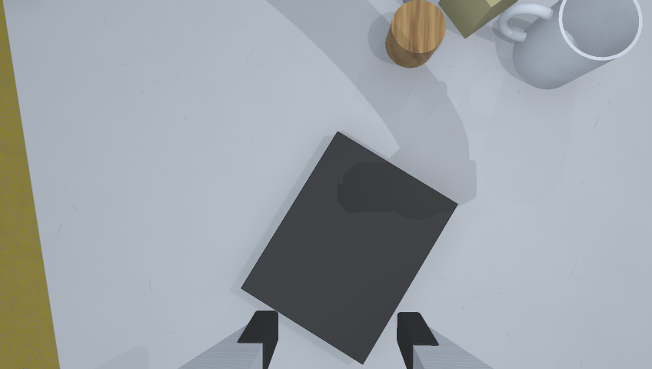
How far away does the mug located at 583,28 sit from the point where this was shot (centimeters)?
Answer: 39.0
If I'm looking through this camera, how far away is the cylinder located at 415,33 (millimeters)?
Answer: 373
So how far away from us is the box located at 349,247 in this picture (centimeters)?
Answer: 37.7
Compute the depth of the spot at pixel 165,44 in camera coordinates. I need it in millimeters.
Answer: 415
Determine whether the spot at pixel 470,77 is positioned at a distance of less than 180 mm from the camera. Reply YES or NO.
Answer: NO
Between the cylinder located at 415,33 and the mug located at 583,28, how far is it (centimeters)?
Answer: 17.9
